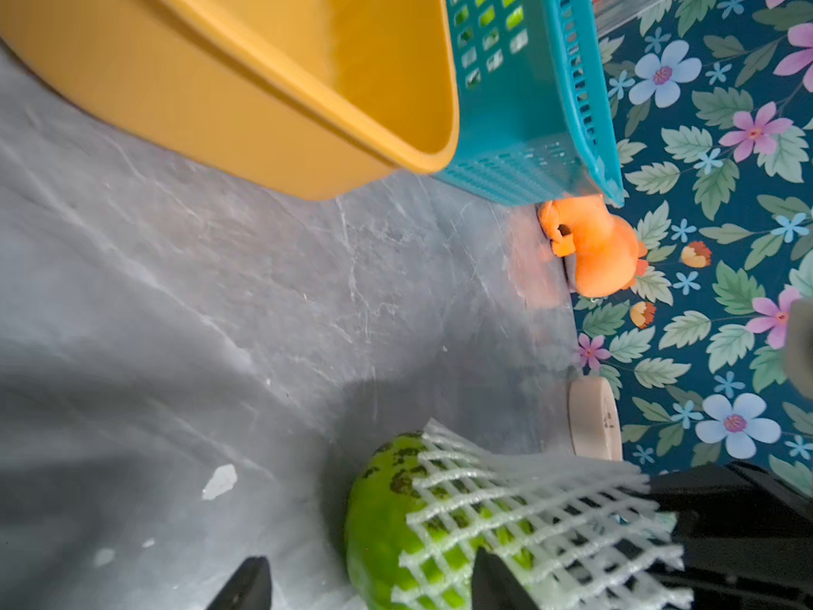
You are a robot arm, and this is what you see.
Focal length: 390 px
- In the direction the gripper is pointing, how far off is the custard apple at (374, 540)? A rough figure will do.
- 4 centimetres
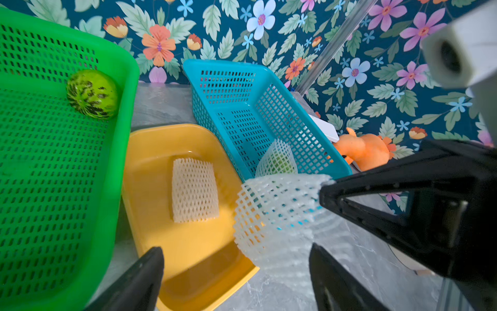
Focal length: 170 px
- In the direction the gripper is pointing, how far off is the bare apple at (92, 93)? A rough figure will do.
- 22 centimetres
